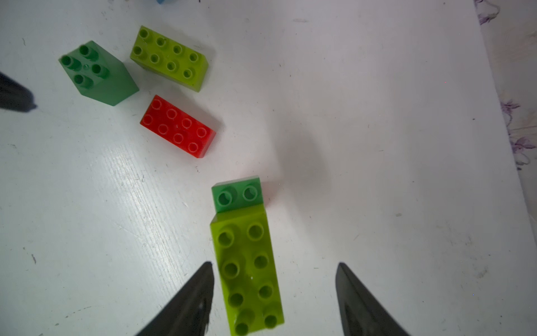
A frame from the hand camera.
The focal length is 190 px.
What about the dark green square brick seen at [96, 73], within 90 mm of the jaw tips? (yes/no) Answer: no
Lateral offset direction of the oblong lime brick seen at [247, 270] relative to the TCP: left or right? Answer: left
